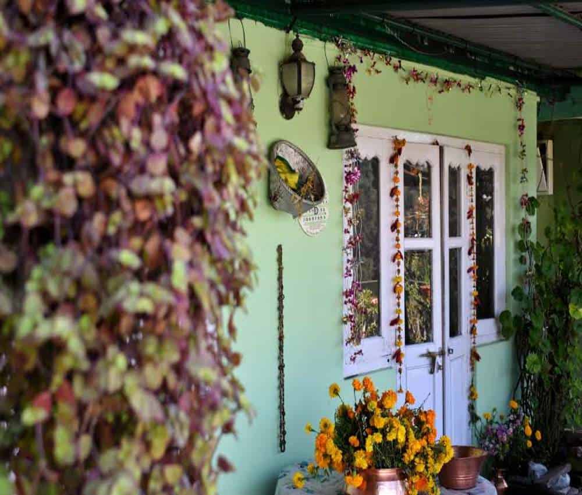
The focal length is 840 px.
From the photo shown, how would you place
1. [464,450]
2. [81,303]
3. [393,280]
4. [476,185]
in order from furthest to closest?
[476,185] → [393,280] → [464,450] → [81,303]

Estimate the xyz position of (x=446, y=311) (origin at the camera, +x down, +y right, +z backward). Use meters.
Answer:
(0.41, 1.00, -5.38)

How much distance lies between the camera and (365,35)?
4539 millimetres

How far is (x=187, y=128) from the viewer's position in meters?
1.44

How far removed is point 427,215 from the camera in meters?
5.24

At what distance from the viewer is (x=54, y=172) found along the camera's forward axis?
127 centimetres

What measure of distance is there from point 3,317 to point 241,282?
419 millimetres

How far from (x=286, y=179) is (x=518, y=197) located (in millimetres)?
2889

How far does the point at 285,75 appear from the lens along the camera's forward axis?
391 centimetres

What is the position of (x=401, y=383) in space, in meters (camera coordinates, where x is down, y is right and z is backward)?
(0.80, 0.65, -4.90)

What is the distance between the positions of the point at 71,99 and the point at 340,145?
9.81 feet

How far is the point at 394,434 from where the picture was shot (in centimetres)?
320

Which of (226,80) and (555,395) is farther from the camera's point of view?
(555,395)

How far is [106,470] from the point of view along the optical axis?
1317 mm

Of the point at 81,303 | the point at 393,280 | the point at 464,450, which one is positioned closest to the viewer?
the point at 81,303

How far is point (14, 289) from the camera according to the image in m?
1.31

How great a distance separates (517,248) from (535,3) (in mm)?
2805

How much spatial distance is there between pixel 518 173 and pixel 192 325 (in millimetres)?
5209

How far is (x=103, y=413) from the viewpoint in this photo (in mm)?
1334

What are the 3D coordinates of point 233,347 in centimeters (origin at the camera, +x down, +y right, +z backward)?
(44, -25, -366)

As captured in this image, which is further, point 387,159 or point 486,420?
point 486,420

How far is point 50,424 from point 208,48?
685 mm

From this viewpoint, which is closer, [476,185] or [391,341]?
[391,341]
